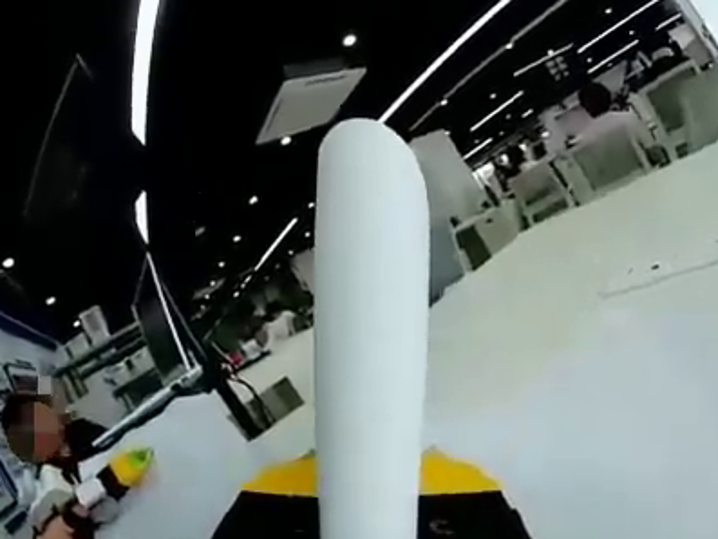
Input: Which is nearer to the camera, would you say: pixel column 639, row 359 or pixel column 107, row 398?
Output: Pixel column 639, row 359.
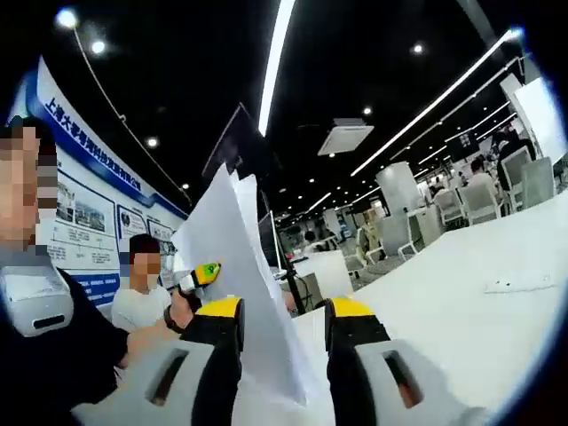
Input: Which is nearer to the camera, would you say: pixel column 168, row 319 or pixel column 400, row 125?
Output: Pixel column 168, row 319.
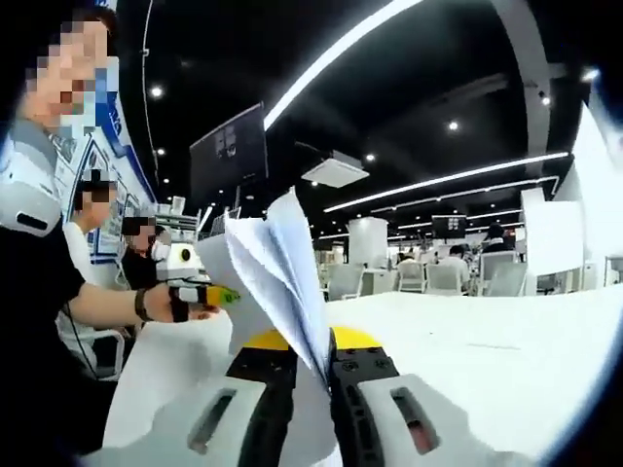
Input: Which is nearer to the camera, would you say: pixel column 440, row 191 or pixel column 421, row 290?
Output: Pixel column 421, row 290.
